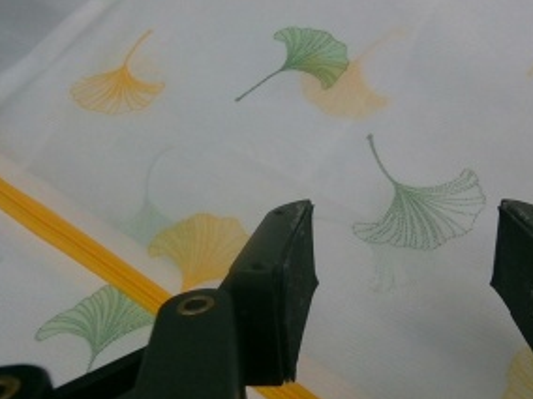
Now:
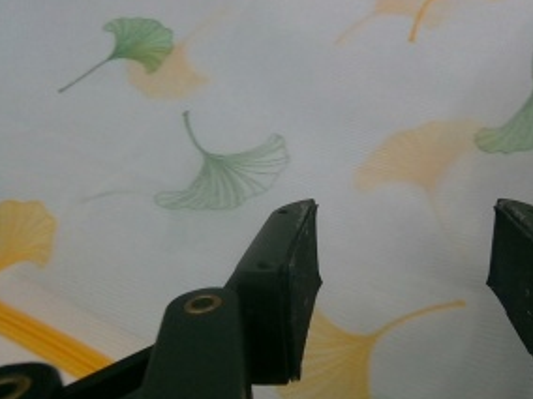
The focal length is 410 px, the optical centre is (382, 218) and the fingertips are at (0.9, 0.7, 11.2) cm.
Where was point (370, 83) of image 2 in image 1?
out of view
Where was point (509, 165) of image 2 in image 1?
out of view
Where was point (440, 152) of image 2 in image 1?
out of view
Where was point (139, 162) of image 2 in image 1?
[326, 185]
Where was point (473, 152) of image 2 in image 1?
out of view
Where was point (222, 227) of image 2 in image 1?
[426, 269]
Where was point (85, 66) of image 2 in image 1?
[259, 75]
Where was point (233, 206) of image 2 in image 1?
[433, 247]
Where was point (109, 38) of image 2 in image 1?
[281, 47]
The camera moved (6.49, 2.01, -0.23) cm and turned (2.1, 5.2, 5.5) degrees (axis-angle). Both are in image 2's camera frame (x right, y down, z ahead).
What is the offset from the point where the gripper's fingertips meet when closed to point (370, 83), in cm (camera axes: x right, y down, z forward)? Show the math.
In image 1: out of view, so can't triangulate
Depth by eye ≈ 18.2 cm
Right of the camera = (x - centre x) × depth / focal length = (370 - 382) × 18.2 / 410 = -0.5 cm
Down from the camera = (y - centre y) × depth / focal length = (83 - 218) × 18.2 / 410 = -6.0 cm
Offset = (right, down, depth) - fingertips = (-0.5, -6.0, 18.2) - (0.9, 0.7, 11.2) = (-1.4, -6.7, 7.0) cm
Between the fingers? no
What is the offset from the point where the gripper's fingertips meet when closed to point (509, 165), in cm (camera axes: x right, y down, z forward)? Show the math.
In image 1: out of view, so can't triangulate
Depth by eye ≈ 15.4 cm
Right of the camera = (x - centre x) × depth / focal length = (509 - 382) × 15.4 / 410 = 4.8 cm
Down from the camera = (y - centre y) × depth / focal length = (165 - 218) × 15.4 / 410 = -2.0 cm
Offset = (right, down, depth) - fingertips = (4.8, -2.0, 15.4) - (0.9, 0.7, 11.2) = (3.9, -2.7, 4.2) cm
Between the fingers? no
